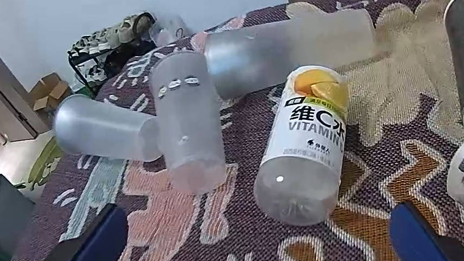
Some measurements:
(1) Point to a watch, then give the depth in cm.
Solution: This image doesn't seem to have a watch in it.
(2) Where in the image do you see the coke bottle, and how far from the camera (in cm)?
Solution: This photo doesn't show any coke bottle.
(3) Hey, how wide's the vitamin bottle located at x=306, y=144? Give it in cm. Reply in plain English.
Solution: Probably around 5.7 cm.
